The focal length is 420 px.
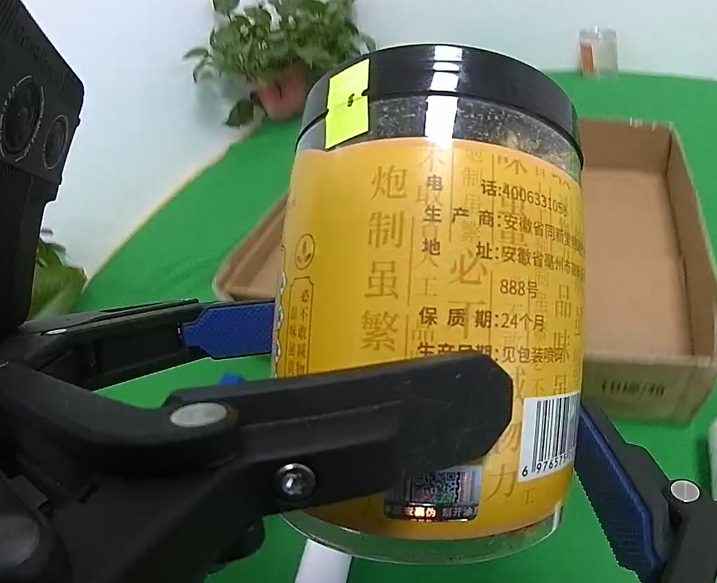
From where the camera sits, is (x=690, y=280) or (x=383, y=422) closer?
(x=383, y=422)

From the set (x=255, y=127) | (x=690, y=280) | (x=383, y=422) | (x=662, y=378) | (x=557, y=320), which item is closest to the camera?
(x=383, y=422)

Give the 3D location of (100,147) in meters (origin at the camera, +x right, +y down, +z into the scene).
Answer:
(-0.579, -0.304, 0.758)

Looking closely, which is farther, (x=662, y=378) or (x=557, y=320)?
(x=662, y=378)

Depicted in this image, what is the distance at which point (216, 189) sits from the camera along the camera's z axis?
2.804 feet

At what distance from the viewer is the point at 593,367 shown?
0.229 metres

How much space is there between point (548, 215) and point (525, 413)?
0.150 feet

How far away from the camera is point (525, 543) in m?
0.084

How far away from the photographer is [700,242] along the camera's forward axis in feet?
0.869

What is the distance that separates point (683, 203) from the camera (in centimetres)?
32.3

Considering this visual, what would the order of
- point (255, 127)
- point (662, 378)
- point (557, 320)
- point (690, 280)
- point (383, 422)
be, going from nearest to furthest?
point (383, 422), point (557, 320), point (662, 378), point (690, 280), point (255, 127)

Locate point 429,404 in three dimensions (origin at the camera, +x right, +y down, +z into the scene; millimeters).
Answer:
(12, 19, 67)

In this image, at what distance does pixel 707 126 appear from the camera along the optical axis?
48.2cm

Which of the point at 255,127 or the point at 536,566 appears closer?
the point at 536,566

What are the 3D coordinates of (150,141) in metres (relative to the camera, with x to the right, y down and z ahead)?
(-0.502, -0.343, 0.862)

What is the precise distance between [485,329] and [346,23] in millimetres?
1054

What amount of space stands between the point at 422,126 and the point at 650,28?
956mm

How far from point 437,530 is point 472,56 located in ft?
0.360

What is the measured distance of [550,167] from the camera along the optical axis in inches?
3.60

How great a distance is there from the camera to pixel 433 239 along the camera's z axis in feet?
0.277

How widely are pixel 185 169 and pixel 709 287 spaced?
1.060 meters

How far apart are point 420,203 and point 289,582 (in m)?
0.304

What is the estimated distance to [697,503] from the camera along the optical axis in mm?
55
